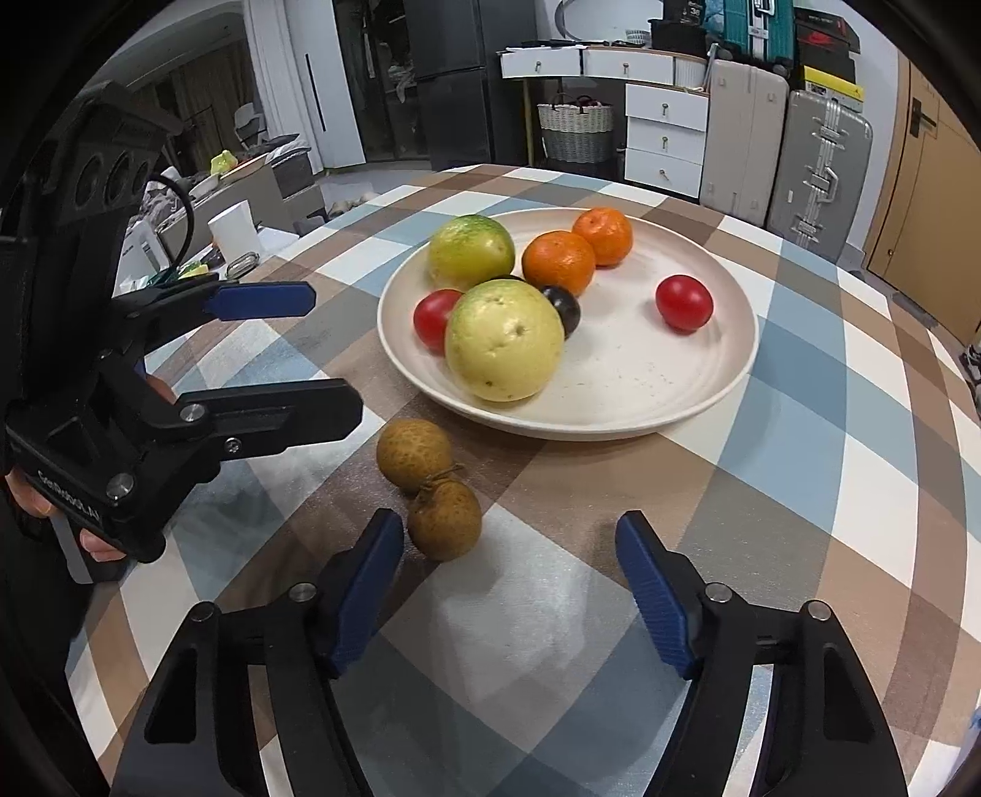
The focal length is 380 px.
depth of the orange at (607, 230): 0.21 m.
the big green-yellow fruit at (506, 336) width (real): 0.05 m.
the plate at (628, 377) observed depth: 0.17 m.
